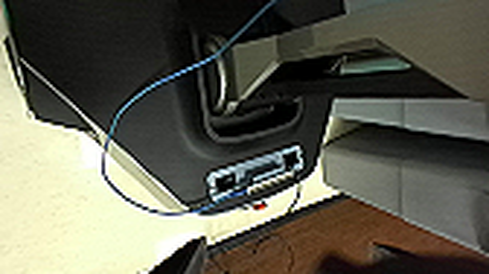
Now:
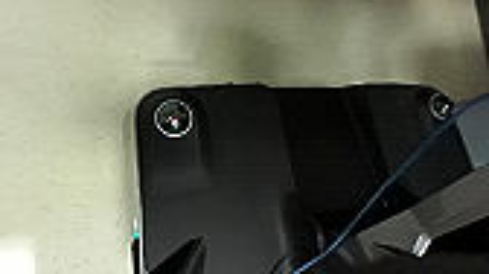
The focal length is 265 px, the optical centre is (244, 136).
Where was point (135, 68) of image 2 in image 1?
out of view
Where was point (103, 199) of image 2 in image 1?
out of view
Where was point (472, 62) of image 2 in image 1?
out of view
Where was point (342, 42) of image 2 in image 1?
out of view
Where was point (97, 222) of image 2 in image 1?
out of view
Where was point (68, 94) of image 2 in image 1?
out of view
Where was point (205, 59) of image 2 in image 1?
out of view
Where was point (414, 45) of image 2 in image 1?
out of view
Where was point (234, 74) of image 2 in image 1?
out of view
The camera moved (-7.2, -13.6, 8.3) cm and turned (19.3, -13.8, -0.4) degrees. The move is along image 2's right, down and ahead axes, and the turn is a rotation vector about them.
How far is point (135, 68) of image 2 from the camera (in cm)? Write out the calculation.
Same point in image 1: out of view, so can't triangulate
Depth: about 67.0 cm
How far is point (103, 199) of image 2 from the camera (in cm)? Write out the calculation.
Same point in image 1: out of view, so can't triangulate
Depth: about 60.0 cm
